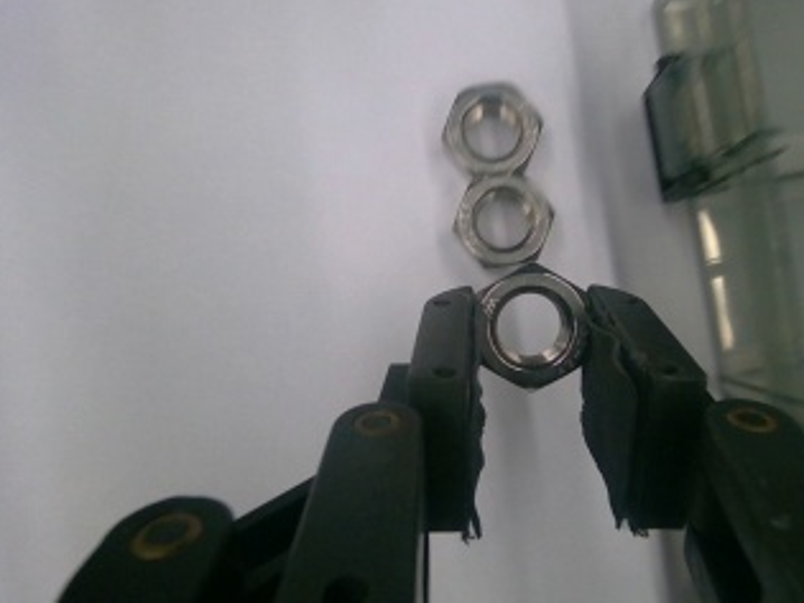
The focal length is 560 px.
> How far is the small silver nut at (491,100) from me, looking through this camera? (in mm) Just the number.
130
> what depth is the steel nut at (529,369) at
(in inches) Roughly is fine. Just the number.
4
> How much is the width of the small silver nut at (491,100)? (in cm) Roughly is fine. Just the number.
2
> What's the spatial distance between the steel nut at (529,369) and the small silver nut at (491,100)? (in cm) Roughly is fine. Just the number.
7
